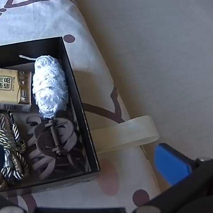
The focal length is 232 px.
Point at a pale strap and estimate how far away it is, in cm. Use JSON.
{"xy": [126, 130], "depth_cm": 30.1}
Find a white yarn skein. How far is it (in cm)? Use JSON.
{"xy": [50, 85], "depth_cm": 28.4}
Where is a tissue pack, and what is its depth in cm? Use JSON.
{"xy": [2, 88], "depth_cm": 29.1}
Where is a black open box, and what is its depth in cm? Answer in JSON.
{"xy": [70, 71], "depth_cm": 27.2}
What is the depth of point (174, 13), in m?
0.740
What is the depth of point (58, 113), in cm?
27.8
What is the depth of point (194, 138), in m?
0.490
